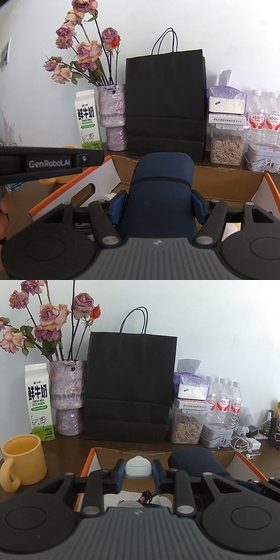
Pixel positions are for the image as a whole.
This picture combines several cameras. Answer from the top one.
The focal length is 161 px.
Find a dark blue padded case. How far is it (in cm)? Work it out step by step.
Pixel: (162, 172)
Edge pixels: (128, 194), (191, 195)
Span in pixels = √((191 - 128)² + (195 - 194)²) = 63 px
Real span ≈ 4.9 cm
Distance from the camera = focal length × real span / span in pixels = 161 × 4.9 / 63 = 12.5 cm
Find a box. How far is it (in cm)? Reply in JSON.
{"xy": [222, 183], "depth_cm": 28.2}
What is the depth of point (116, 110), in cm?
51.4
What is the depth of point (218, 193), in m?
0.294
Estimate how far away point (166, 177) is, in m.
0.129
